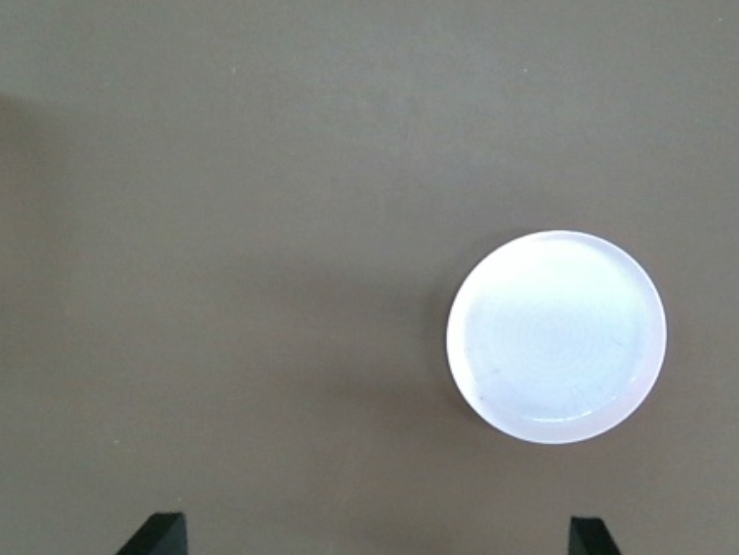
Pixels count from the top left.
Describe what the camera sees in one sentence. A round white plate sits on a plain grey-brown surface, with two dark gripper fingertips showing at the bottom edge.
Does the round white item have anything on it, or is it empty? it's empty
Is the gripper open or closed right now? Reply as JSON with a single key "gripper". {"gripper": "open"}
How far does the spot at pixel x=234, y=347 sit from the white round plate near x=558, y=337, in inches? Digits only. 11.3
